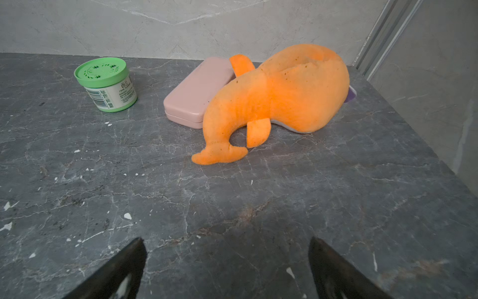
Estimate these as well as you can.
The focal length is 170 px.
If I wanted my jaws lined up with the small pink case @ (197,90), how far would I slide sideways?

left 5.2 cm

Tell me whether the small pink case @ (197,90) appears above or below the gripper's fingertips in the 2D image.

above

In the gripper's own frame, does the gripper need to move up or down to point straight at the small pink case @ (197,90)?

up

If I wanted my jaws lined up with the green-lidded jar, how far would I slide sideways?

left 17.0 cm

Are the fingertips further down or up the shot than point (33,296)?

up

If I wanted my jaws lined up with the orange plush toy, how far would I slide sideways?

right 5.5 cm

